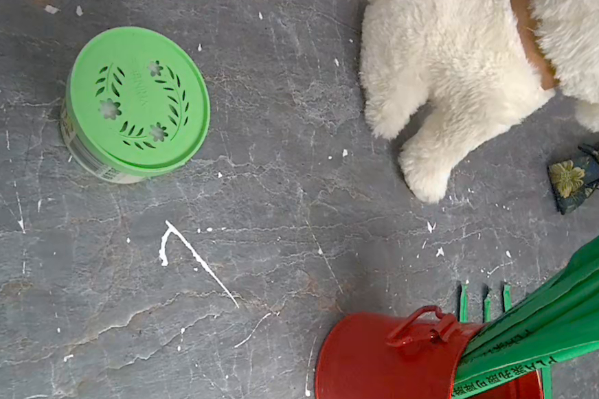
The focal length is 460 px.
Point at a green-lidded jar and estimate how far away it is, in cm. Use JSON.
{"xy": [138, 97], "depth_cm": 22.3}
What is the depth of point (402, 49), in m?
0.336
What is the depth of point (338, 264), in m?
0.348
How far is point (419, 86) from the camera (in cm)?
34.7
